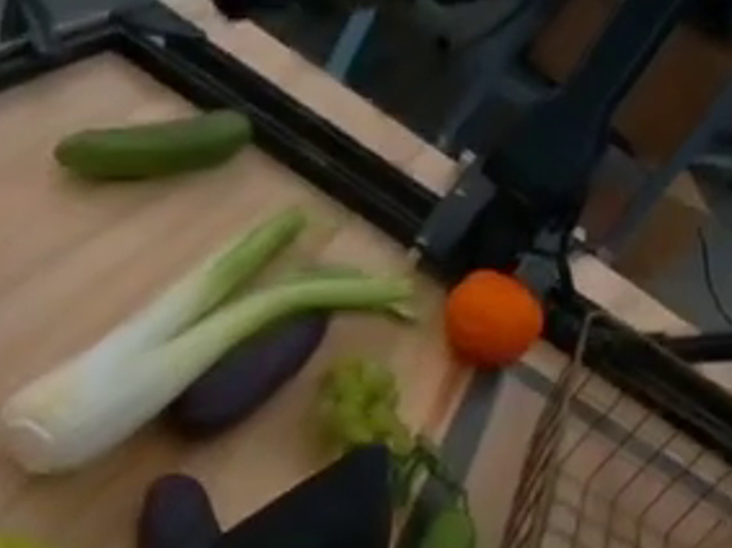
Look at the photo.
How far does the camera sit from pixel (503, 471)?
Around 59.0 cm.

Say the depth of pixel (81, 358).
Around 46.8 cm.

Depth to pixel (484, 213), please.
Around 71.5 cm.

